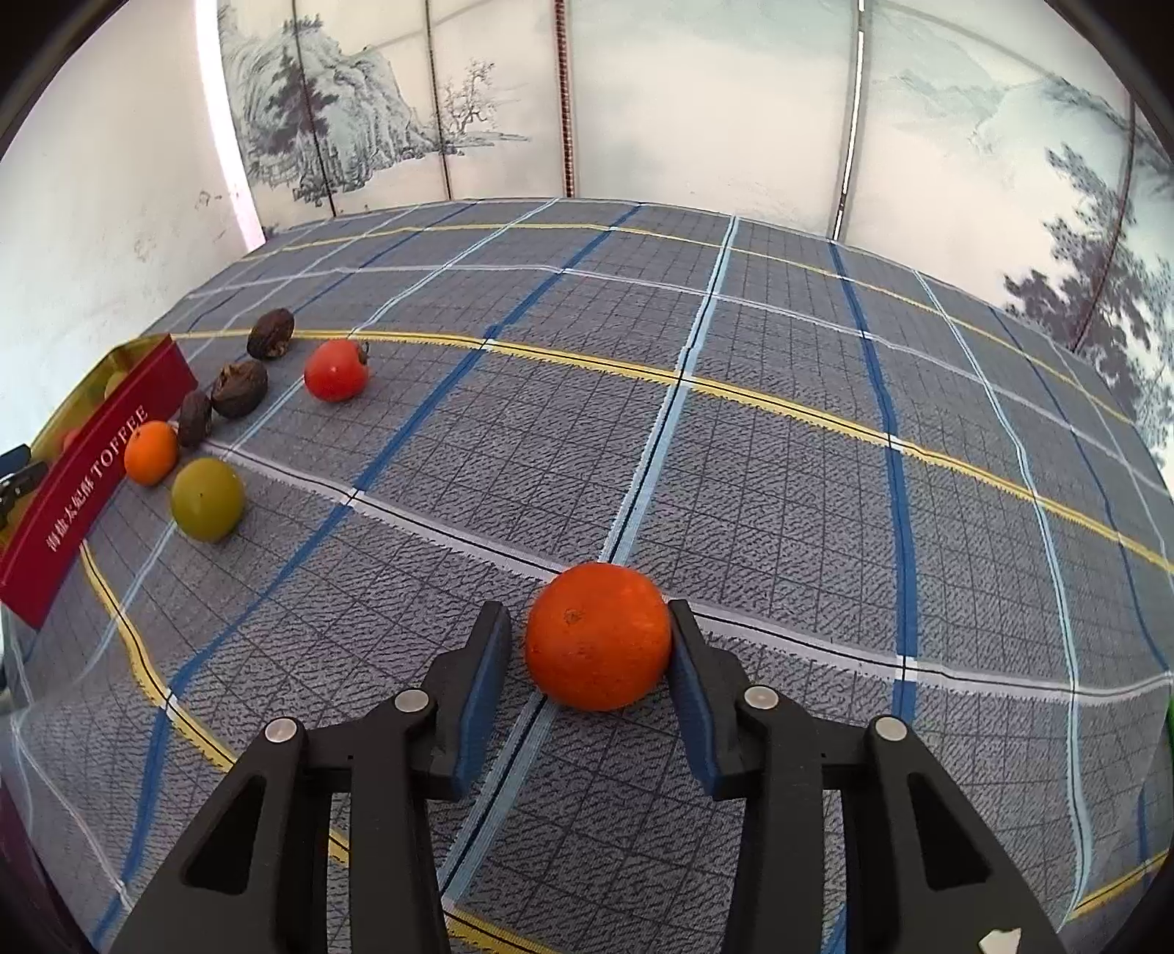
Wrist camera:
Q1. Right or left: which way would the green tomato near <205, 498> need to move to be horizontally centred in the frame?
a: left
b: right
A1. b

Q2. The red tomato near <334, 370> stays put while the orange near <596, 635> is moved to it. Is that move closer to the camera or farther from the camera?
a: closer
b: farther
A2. b

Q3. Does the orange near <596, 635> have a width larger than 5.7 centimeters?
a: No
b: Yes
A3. a

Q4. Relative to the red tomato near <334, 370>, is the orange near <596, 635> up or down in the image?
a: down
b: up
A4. a

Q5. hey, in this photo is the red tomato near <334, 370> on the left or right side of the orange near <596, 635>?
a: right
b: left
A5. b

